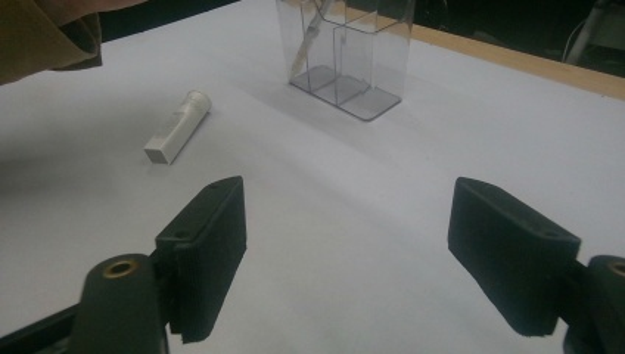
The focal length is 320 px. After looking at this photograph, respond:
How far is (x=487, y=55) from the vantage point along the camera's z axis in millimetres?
441

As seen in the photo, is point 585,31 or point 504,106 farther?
point 585,31

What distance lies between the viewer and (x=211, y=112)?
1.139 ft

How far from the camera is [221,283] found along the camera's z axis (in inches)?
3.07

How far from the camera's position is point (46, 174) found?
28.6 cm

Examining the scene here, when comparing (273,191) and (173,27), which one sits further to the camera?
(173,27)

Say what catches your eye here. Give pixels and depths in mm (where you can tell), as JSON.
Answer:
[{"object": "small white cap", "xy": [179, 127], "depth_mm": 294}, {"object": "clear plastic holder", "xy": [347, 50]}]

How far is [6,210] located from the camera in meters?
0.257

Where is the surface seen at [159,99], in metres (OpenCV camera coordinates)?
(-0.179, -0.091, 0.375)

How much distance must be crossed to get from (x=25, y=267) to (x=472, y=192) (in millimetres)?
279

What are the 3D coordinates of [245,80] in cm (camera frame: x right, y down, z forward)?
(-8.3, -12.0, 39.7)

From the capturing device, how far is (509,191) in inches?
9.44

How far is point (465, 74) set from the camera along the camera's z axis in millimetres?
371

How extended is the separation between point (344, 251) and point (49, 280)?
0.195 metres

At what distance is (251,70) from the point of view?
0.417 m

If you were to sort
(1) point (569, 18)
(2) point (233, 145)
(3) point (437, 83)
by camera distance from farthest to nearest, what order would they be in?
(1) point (569, 18) > (3) point (437, 83) > (2) point (233, 145)

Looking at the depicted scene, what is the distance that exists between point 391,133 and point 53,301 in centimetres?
28.3

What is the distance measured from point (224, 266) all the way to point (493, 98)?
345 millimetres
